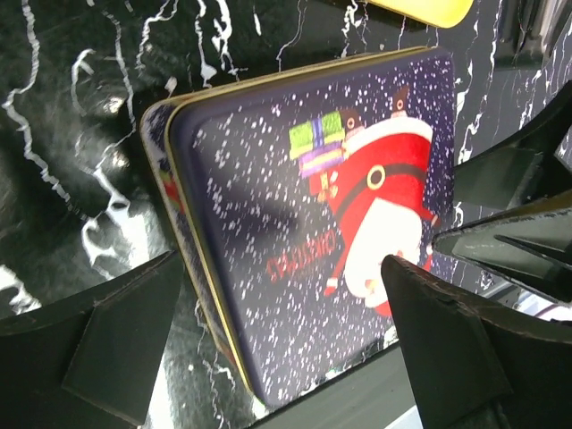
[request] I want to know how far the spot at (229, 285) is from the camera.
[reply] Roughly 15.3 cm from the viewpoint.
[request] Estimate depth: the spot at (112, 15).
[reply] I'd say 15.0 cm.
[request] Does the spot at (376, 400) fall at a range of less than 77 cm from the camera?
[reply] yes
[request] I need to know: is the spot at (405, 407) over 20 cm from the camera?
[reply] yes
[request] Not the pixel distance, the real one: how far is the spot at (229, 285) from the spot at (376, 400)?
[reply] It's about 32.3 cm.
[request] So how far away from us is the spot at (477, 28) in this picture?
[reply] Somewhere near 30.6 cm.
